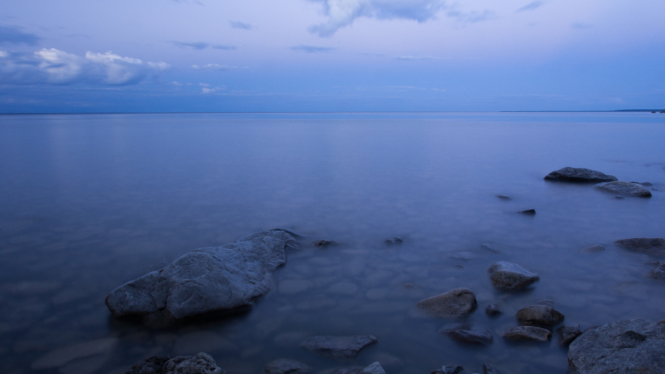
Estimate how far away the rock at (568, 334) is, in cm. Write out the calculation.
Endpoints: (557, 333), (582, 333)
True size ≈ 20.6 cm
Size in pixels = 582 − 557 = 25 px
Focal length ≈ 440 px
Distance from the camera = focal length × true size ÷ size in pixels = 440 × 20.6 ÷ 25 = 362.6 cm
